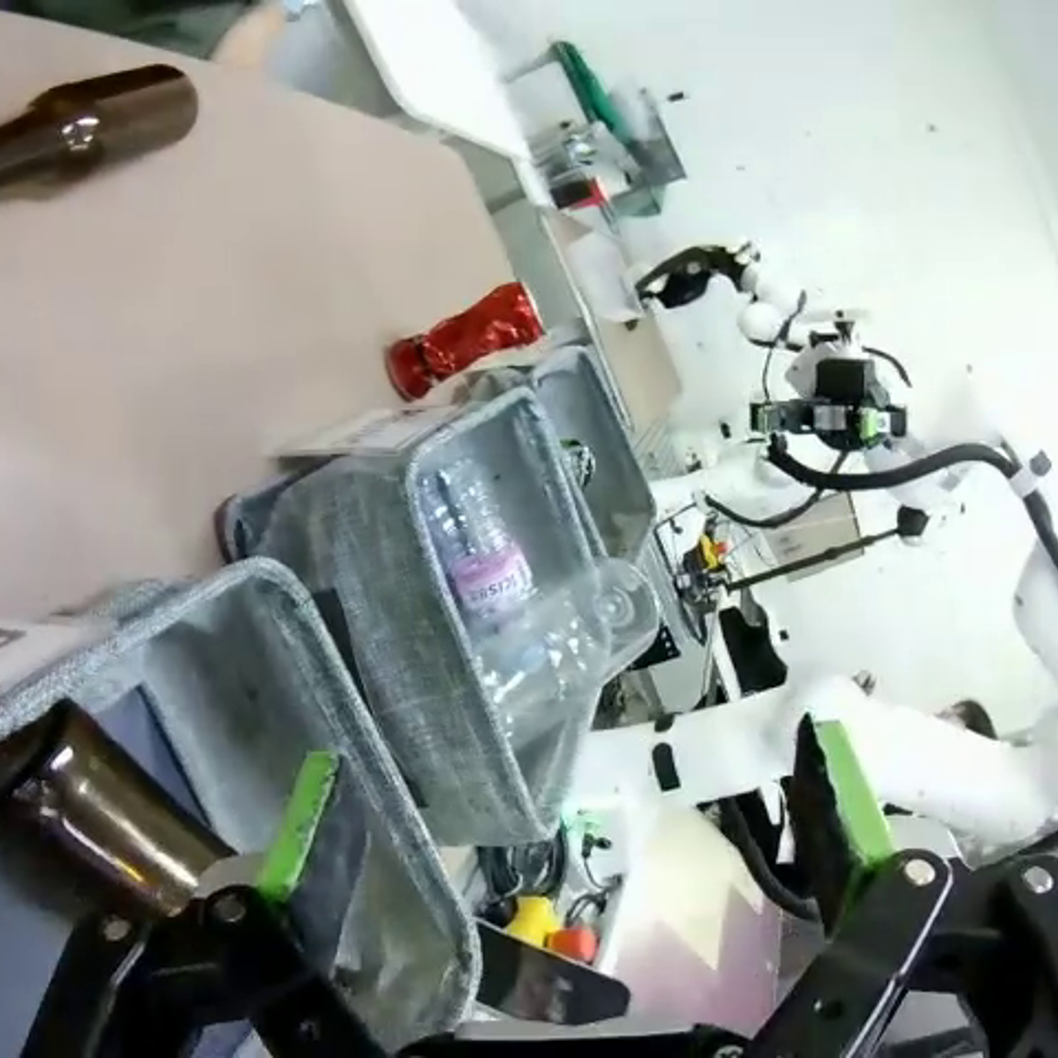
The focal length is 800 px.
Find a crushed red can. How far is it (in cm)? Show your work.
Position in the image: (503, 320)
Opposite edges: (391, 376), (531, 306)
Size in pixels = √((531 − 391)² + (376 − 306)²) = 157 px
Actual size ≈ 12.4 cm
Distance from the camera = focal length × actual size ÷ size in pixels = 800 × 12.4 ÷ 157 = 63.2 cm
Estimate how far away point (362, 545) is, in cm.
37.1
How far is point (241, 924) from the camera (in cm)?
10.0
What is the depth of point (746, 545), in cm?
257.2
